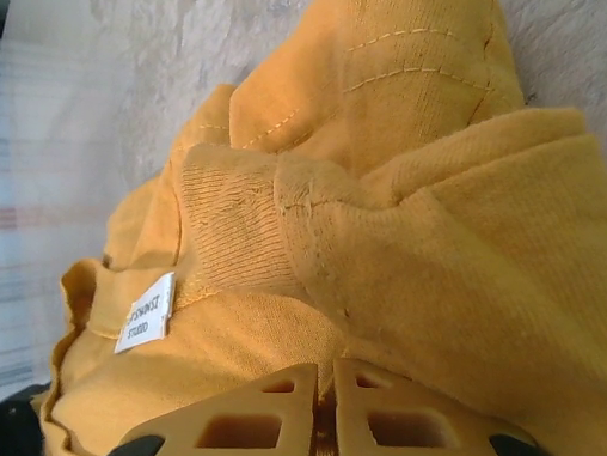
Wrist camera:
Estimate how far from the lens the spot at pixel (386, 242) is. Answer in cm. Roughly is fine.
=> approximately 7cm
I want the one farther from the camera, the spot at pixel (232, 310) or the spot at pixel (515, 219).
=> the spot at pixel (232, 310)
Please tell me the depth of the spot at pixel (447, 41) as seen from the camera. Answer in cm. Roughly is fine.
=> approximately 8cm
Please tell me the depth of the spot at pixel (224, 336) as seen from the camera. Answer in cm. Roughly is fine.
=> approximately 11cm
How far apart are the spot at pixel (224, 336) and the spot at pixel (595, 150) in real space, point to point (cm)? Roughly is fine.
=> approximately 9cm
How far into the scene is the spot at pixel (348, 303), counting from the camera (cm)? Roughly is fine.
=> approximately 8cm
